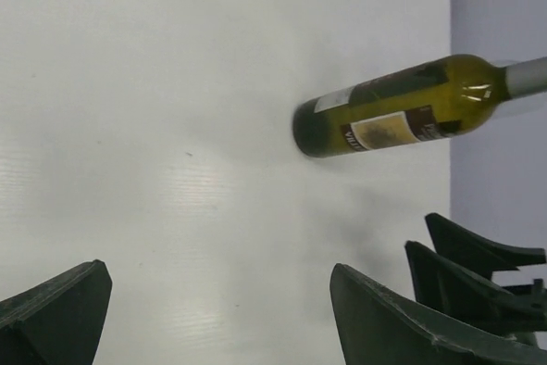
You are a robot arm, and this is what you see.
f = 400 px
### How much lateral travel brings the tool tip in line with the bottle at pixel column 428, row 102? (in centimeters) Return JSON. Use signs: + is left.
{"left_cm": -18.3}

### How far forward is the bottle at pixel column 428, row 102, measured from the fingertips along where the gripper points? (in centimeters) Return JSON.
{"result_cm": 23.9}

